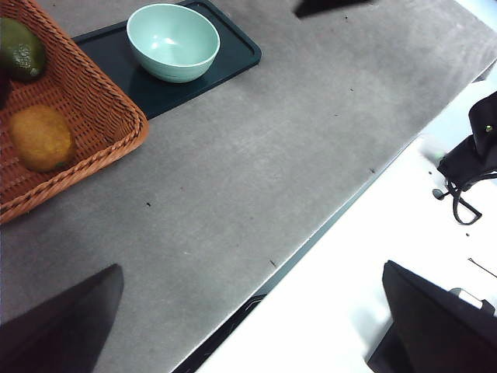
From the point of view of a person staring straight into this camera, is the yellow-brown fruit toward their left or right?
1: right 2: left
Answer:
1
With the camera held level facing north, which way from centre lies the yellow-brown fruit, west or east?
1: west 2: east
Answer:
1
